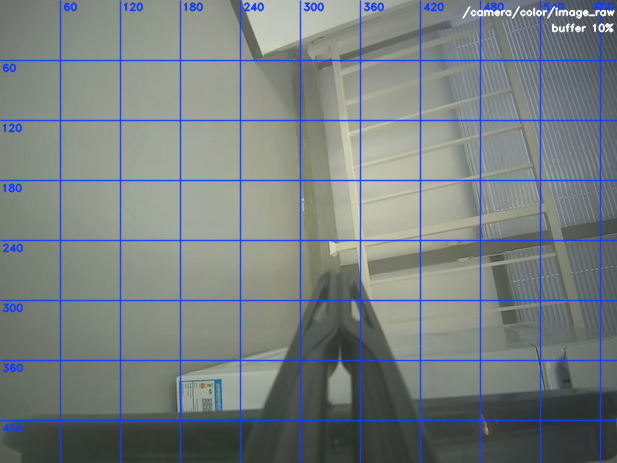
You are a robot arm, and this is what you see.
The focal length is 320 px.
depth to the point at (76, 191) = 57.1 centimetres
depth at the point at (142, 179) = 69.4 centimetres
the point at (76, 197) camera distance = 56.9 centimetres
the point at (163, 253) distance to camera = 69.7 centimetres
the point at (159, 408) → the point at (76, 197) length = 40.8 centimetres
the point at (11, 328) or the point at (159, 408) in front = the point at (11, 328)
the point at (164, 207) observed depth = 72.4 centimetres
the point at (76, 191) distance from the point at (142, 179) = 13.9 centimetres
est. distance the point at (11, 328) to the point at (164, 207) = 33.9 centimetres
